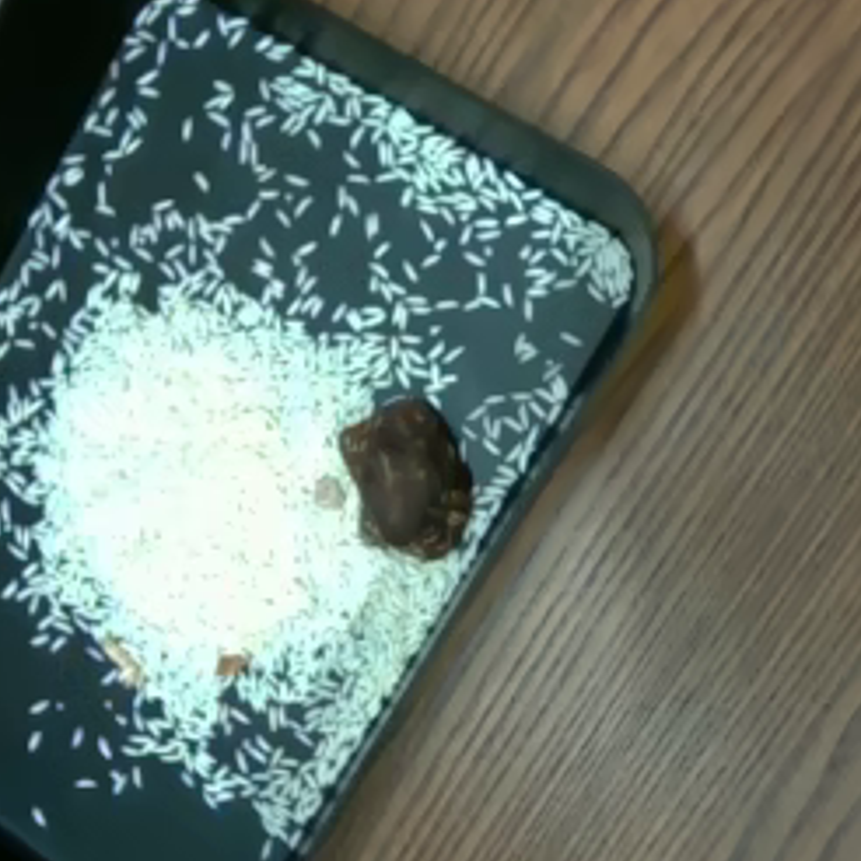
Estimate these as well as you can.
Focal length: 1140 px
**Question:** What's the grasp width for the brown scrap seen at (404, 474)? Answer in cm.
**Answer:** A gripper closing on the brown scrap seen at (404, 474) needs an opening of about 3.1 cm.

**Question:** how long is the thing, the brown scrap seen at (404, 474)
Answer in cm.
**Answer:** The longest measurement of the brown scrap seen at (404, 474) is around 4.4 cm.

